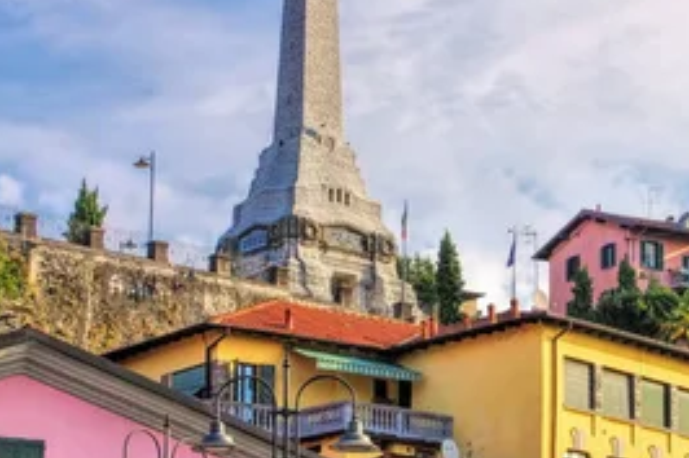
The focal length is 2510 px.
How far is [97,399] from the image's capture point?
5287 cm

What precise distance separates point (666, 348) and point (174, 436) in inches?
984

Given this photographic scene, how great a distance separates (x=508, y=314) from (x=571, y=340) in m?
2.09

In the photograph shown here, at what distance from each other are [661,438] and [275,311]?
1222cm

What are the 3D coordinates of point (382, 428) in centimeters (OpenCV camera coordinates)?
(104, 550, 6931)

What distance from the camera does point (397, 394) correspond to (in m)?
73.9

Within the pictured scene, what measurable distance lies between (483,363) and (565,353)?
2.53 m

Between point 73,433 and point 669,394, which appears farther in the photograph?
point 669,394

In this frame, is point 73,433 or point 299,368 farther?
point 299,368

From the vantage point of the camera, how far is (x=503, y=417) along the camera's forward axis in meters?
70.9

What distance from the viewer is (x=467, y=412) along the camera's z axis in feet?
237

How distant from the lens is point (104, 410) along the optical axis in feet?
174

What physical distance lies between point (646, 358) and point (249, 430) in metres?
23.0

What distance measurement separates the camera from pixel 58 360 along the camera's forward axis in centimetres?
5227

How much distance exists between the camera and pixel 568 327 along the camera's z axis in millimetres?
71232

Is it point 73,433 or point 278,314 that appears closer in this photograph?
point 73,433

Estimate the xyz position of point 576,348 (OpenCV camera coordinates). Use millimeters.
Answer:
(6643, 3423, 71735)

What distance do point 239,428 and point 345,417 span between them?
13664mm

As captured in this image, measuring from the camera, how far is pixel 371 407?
6931 cm

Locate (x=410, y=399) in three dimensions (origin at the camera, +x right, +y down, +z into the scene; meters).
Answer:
(1.94, 5.01, 73.69)

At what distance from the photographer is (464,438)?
7181cm
